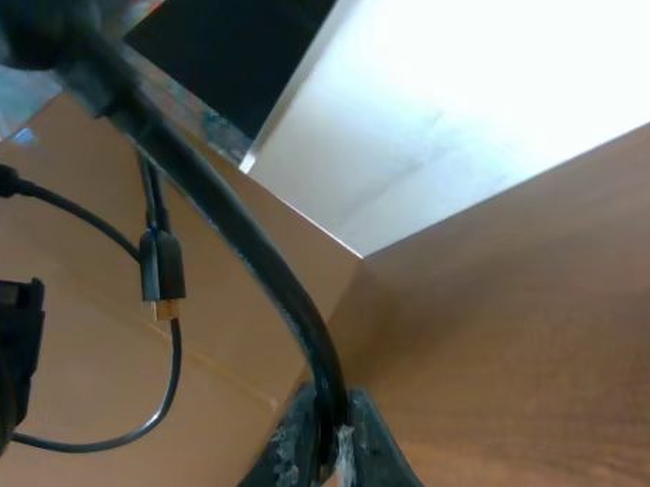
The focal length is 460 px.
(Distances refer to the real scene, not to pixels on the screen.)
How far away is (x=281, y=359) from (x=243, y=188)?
42.1cm

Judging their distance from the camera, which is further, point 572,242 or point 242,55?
point 242,55

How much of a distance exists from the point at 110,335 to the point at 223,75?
0.610 m

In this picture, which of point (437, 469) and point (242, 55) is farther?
point (242, 55)

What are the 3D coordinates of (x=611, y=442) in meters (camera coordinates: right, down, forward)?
(0.220, 0.153, 0.342)

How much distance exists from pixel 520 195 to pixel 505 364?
303 millimetres

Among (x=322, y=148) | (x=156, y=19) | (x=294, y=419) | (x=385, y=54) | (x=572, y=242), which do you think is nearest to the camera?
(x=294, y=419)

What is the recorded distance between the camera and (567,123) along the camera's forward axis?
594mm

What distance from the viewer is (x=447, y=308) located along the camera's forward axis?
67.4 centimetres

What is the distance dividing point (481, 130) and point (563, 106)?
0.401 feet

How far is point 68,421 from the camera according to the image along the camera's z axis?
869 millimetres

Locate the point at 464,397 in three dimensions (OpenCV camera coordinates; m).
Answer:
(0.160, 0.176, 0.519)

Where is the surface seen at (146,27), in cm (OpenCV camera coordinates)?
(-42.3, -51.3, 109.7)

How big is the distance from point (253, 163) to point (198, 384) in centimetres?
51.4

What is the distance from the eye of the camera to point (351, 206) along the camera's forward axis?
1025 mm

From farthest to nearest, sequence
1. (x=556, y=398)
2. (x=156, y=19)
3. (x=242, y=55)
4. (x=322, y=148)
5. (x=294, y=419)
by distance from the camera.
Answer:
(x=156, y=19), (x=242, y=55), (x=322, y=148), (x=556, y=398), (x=294, y=419)

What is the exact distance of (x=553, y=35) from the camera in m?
0.517

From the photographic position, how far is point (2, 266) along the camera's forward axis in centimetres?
89.7

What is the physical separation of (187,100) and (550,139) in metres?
0.848

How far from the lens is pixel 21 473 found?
0.822 metres

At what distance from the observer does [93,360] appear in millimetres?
912

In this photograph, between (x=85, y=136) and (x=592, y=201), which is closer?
(x=592, y=201)

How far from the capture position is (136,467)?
34.97 inches
